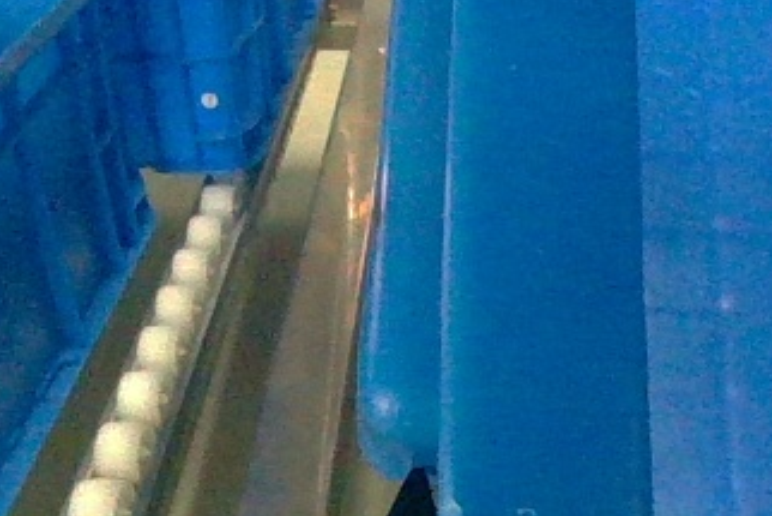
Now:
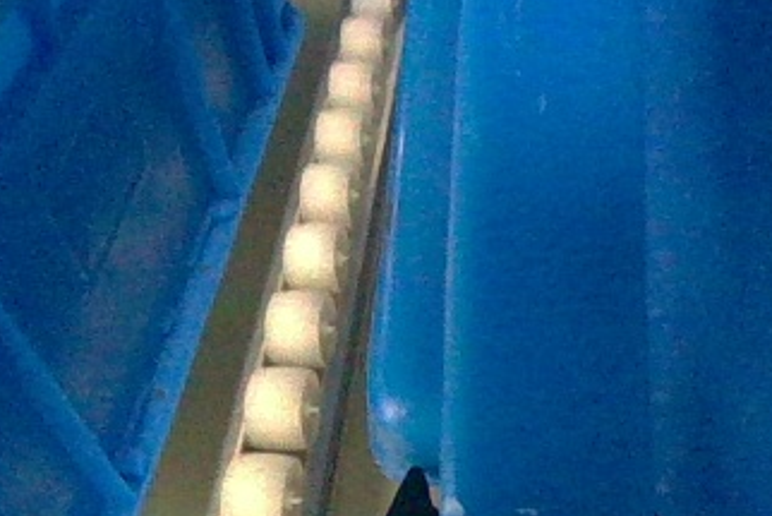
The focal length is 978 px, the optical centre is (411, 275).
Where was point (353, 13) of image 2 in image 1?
[200, 212]
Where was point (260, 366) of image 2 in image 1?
[86, 477]
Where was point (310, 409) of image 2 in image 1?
[123, 512]
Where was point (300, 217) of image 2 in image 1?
[136, 365]
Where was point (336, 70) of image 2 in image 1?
[180, 255]
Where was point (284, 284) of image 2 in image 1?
[115, 416]
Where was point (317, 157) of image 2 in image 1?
[156, 320]
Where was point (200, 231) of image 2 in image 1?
[49, 371]
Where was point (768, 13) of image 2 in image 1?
hidden
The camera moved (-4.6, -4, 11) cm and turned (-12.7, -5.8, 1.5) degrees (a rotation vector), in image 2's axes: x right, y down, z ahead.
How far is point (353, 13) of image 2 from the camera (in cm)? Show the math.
Same point in image 1: (200, 212)
Lens distortion: small
With the camera's turn undone = (200, 212) rotated by (12.7, 5.8, -1.5) degrees = (291, -5)
Parallax in x = 291 − 353 = -62 px
Pixels from centre = 291 − 411 = -120 px
Depth = (focal length × move right − pixels from centre × move ahead) / parallax = (978 × (-4.6) − (-120) × 11) / (-62) = (-4498.8 − (-1320)) / (-62) = -3178.8 / (-62) = 51.3 cm
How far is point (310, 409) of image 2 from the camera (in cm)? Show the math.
Same point in image 1: (123, 512)
Lens distortion: small
With the camera's turn undone = (123, 512) rotated by (12.7, 5.8, -1.5) degrees = (238, 293)
Parallax in y = 293 − 409 = -116 px
Pixels from centre = 293 − 275 = 18 px
Depth = (focal length × move down − pixels from centre × move ahead) / parallax = (978 × (-4) − 18 × 11) / (-116) = (-3912 − 198) / (-116) = -4110 / (-116) = 35.4 cm
